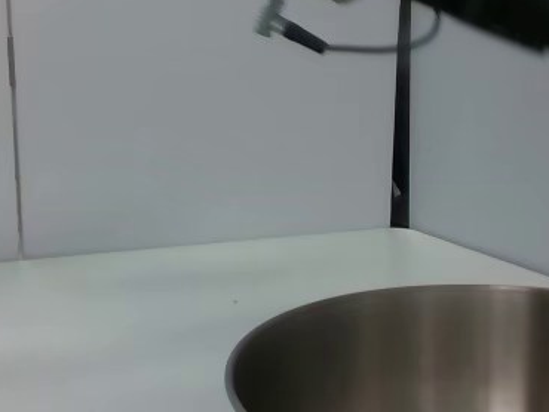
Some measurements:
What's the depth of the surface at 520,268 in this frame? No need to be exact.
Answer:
34 inches
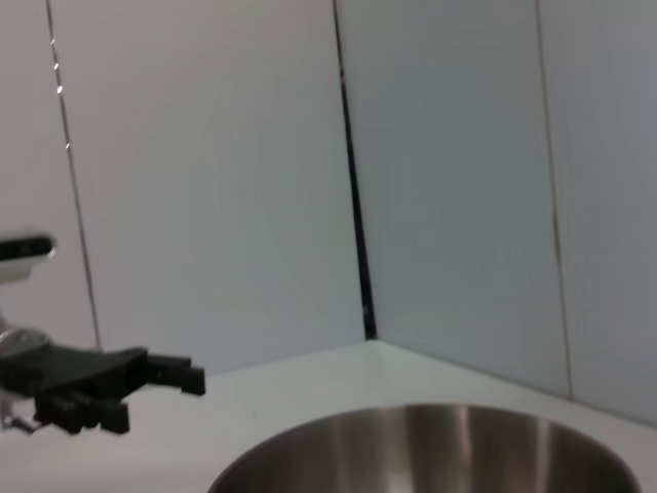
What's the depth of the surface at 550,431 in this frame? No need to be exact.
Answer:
15 inches
